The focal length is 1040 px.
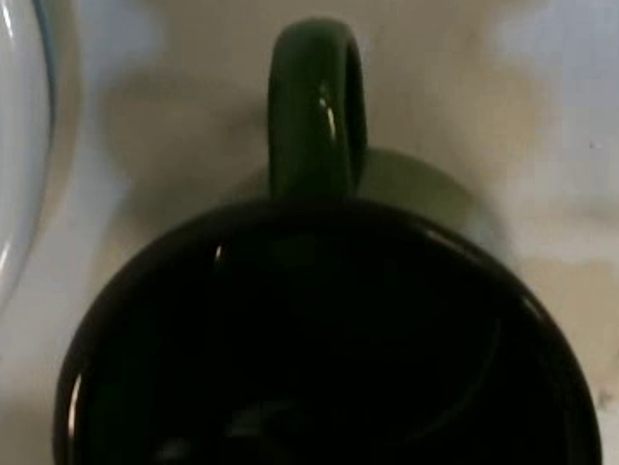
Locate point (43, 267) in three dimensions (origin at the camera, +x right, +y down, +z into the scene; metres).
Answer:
(-0.063, 0.008, 0.250)

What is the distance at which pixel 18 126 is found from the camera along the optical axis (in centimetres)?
20.2

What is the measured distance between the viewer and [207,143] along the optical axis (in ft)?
0.773

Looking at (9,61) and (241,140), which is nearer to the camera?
(9,61)

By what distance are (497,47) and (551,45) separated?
0.011m

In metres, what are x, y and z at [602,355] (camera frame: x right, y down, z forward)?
(0.067, 0.028, 0.239)

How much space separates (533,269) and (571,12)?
57mm

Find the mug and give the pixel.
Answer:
(325, 362)

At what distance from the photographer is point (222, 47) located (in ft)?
0.751

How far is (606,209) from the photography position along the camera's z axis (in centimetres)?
23.0

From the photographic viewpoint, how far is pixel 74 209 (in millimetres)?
244

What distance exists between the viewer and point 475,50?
223mm

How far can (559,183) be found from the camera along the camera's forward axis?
229 mm

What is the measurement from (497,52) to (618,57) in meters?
0.025

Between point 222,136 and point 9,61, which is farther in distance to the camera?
point 222,136

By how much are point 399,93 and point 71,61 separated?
0.074m

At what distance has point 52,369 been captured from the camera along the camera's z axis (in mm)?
257
